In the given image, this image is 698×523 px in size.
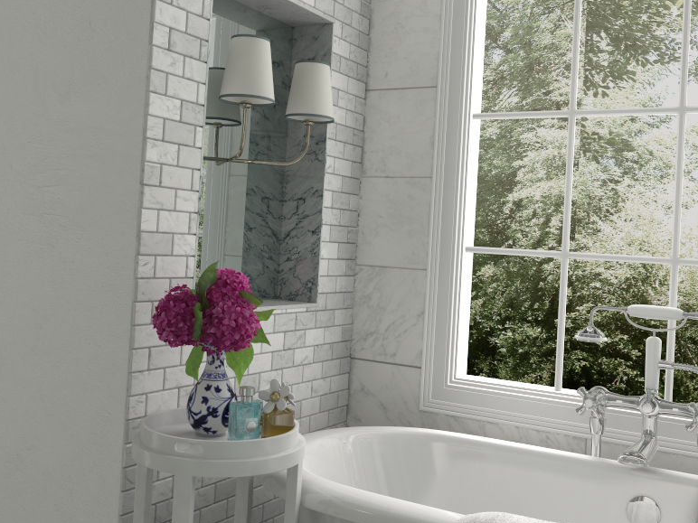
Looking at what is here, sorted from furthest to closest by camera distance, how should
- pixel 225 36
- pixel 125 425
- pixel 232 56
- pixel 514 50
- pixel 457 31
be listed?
pixel 514 50 > pixel 457 31 > pixel 225 36 > pixel 232 56 > pixel 125 425

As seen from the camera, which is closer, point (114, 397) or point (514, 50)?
point (114, 397)

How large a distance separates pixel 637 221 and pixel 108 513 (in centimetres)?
641

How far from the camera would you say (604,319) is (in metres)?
7.79

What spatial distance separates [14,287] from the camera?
257 cm

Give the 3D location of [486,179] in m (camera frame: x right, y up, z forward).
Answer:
(1.46, 0.87, 8.43)

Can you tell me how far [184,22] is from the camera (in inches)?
93.8

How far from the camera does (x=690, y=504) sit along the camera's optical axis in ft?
7.82

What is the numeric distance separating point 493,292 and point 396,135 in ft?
17.7

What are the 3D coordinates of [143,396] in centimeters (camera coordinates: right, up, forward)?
(-59, -39, 235)

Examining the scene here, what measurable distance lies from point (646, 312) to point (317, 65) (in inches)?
55.4

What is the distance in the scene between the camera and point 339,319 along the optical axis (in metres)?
3.24

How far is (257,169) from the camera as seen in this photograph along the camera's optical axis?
303 cm

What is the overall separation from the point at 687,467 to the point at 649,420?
26 centimetres

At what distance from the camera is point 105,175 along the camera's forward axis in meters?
2.37

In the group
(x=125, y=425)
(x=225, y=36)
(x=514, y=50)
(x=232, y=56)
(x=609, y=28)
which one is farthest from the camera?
(x=514, y=50)

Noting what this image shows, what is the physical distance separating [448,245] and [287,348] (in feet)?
2.43

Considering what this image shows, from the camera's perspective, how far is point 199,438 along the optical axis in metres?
2.14

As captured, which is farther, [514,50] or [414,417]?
[514,50]

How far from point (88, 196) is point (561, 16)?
22.1 feet

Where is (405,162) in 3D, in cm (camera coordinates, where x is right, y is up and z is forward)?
(23, 40, 321)

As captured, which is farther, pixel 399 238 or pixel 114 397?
pixel 399 238

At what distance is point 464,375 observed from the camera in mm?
3168
